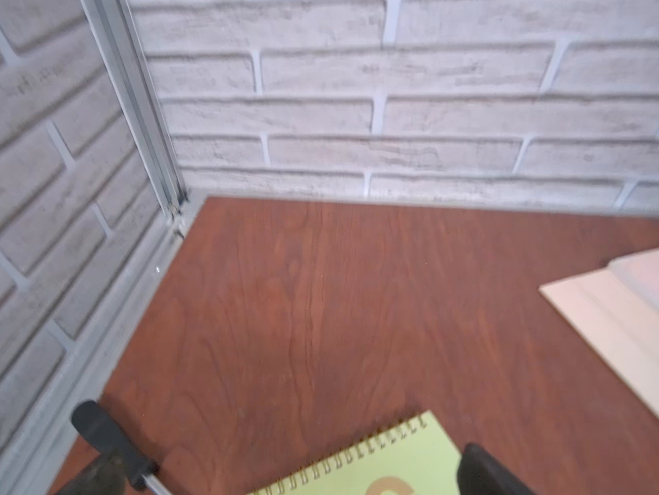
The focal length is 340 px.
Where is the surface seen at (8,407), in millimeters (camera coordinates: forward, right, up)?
(248, -263, -123)

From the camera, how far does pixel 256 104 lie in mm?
443

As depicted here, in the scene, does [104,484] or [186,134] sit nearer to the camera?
[104,484]

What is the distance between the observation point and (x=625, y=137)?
1.485 feet

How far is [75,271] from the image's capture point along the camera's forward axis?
30.8cm

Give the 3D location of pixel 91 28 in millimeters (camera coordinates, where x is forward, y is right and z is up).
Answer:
(309, -229, 197)

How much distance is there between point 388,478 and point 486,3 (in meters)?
0.41

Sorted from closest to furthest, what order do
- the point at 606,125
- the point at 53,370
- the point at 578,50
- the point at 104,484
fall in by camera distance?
1. the point at 104,484
2. the point at 53,370
3. the point at 578,50
4. the point at 606,125

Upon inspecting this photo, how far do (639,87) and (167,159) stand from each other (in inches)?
21.85

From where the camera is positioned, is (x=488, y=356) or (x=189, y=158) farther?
(x=189, y=158)

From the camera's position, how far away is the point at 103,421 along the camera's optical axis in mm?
253

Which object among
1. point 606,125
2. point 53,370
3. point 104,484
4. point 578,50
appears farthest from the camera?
point 606,125

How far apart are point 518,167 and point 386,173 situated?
171 millimetres

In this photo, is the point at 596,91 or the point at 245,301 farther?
the point at 596,91

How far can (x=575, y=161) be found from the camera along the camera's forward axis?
472mm

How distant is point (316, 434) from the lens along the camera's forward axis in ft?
0.87

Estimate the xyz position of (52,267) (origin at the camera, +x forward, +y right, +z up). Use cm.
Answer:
(28.2, -25.1, -1.7)

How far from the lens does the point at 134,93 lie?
366mm

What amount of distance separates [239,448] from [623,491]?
0.885ft

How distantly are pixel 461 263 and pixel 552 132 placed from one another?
7.98 inches

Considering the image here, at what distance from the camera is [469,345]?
0.32 metres

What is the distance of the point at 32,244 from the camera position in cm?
26.3

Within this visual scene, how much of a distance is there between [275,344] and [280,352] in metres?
0.01
